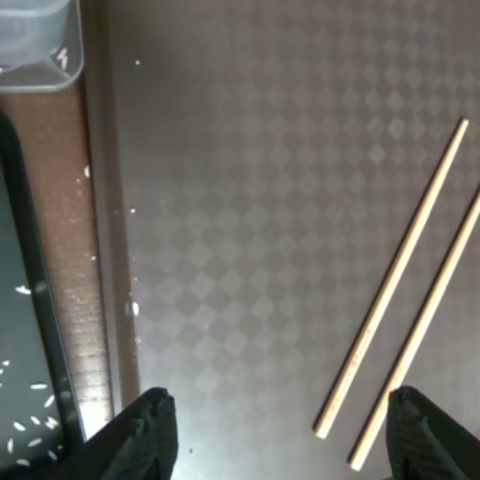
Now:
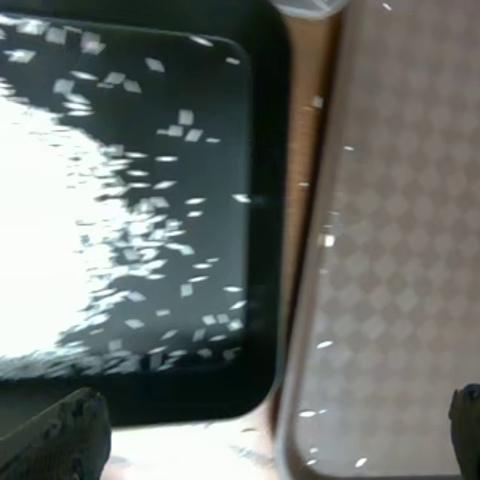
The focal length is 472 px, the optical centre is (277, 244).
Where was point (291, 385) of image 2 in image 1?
hidden
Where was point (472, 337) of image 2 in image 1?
[314, 360]
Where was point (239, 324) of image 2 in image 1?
[56, 420]
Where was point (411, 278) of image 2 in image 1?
[235, 320]
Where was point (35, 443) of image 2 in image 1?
on the gripper
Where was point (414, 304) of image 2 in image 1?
[244, 345]
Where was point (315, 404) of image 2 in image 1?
hidden
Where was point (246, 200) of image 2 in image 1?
[28, 291]
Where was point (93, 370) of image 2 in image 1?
out of view
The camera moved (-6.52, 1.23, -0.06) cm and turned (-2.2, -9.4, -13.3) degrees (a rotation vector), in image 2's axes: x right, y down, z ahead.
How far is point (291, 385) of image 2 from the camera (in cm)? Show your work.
In image 1: hidden, so can't triangulate
Depth ≈ 25.8 cm
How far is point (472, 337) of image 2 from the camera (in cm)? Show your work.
In image 1: (314, 360)
Lens distortion: small
Corrected for the turn = (314, 360) rotated by (2.2, 9.4, 13.3) degrees = (366, 358)
Disparity in x = 366 - 472 = -106 px
Pixels from centre = 366 - 277 = 89 px
Depth = (focal length · move right - pixels from centre · move ahead) / disparity = (472 · (-6.52) - 89 · (-0.06)) / (-106) = (-3077.44 - (-5.34)) / (-106) = -3072.1 / (-106) = 29.0 cm
